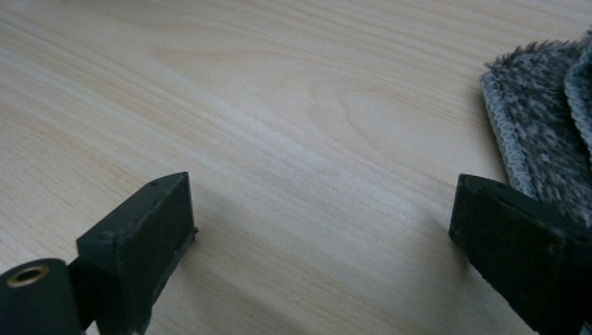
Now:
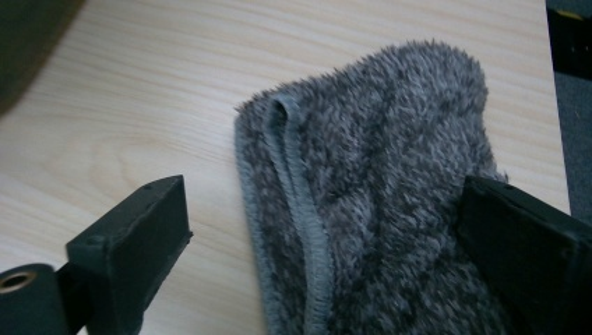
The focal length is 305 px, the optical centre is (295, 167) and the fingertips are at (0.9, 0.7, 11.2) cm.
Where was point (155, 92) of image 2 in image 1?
[372, 43]
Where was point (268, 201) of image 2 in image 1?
[551, 170]
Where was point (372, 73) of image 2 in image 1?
out of view
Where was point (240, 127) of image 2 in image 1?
[495, 83]
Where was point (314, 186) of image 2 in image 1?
out of view
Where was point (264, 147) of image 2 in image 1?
[539, 105]
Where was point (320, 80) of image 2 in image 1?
out of view
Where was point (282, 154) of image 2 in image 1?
[586, 110]
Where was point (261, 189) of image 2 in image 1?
[538, 154]
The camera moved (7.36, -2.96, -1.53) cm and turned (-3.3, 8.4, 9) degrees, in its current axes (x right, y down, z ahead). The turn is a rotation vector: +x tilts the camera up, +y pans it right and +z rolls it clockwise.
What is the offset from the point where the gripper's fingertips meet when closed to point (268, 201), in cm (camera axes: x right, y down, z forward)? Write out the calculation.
In image 1: (551, 170)
Lens distortion: small
With the camera's turn undone = (551, 170) rotated by (3.3, -8.4, -9) degrees = (480, 120)
Shift in x = 480 - 268 = 212 px
Pixels from centre = 480 - 295 = 185 px
Depth = (focal length * move right - pixels from centre * move ahead) / shift = (305 * 7.36 - 185 * (-1.53)) / 212 = (2244.8 - (-283.05)) / 212 = 2527.85 / 212 = 11.9 cm
Right of the camera = (x - centre x) * depth / focal length = (268 - 295) * 11.9 / 305 = -1.1 cm
Down from the camera = (y - centre y) * depth / focal length = (201 - 167) * 11.9 / 305 = 1.3 cm
From the fingertips = (right, down, depth) - fingertips = (-1.1, 1.3, 11.9) - (0.9, 0.7, 11.2) = (-2.0, 0.6, 0.7) cm
Is that point where the fingertips would close? yes
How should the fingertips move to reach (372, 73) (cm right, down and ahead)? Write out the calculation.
In image 1: out of view, so can't triangulate
Depth by eye: about 13.0 cm
Right of the camera = (x - centre x) * depth / focal length = (372 - 295) * 13.0 / 305 = 3.3 cm
Down from the camera = (y - centre y) * depth / focal length = (73 - 167) * 13.0 / 305 = -4.0 cm
From the fingertips = (right, down, depth) - fingertips = (3.3, -4.0, 13.0) - (0.9, 0.7, 11.2) = (2.4, -4.7, 1.8) cm
Is that point where the fingertips would close? no
